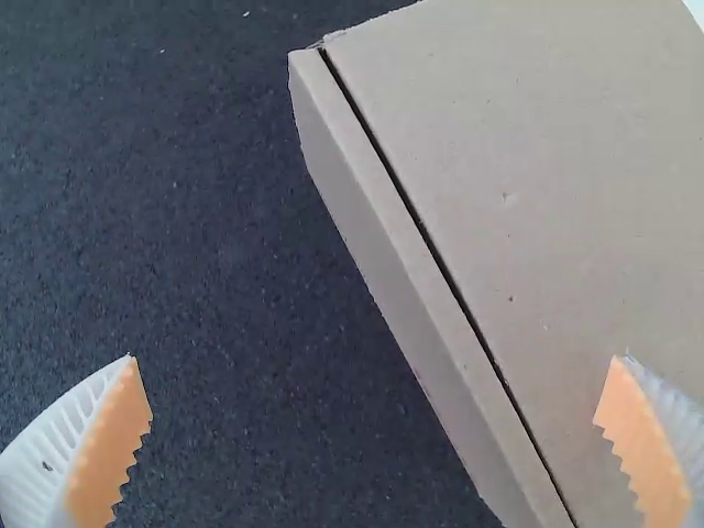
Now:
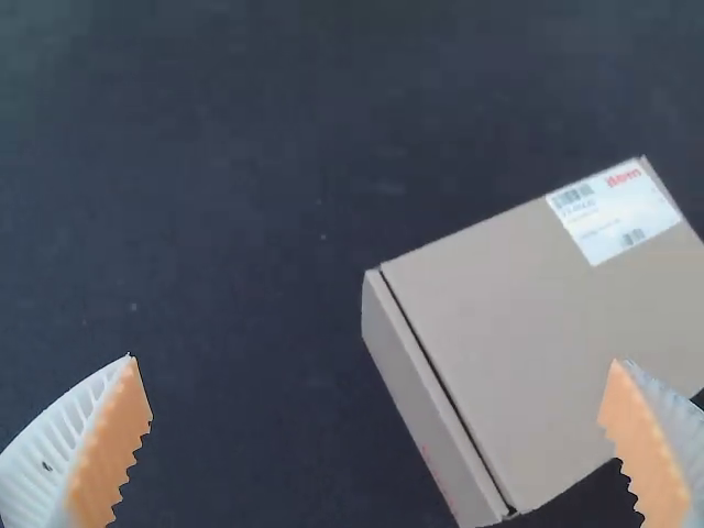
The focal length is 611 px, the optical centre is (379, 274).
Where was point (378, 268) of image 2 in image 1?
[318, 46]
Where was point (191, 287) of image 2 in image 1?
[46, 120]
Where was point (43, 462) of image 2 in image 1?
on the gripper
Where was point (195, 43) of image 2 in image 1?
out of view
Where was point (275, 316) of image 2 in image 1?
[165, 147]
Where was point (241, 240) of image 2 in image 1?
[119, 36]
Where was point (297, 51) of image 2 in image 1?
out of view
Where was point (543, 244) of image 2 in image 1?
[656, 16]
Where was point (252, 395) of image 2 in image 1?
[132, 287]
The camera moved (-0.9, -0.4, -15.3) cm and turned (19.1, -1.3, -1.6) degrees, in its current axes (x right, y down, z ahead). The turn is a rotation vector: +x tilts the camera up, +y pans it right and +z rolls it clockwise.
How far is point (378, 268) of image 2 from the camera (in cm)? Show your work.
Same point in image 1: (318, 46)
Lens distortion: too large to triangulate
Estimated depth: about 27.7 cm
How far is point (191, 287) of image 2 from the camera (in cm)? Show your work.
Same point in image 1: (46, 120)
Lens distortion: too large to triangulate
Estimated depth: about 36.0 cm
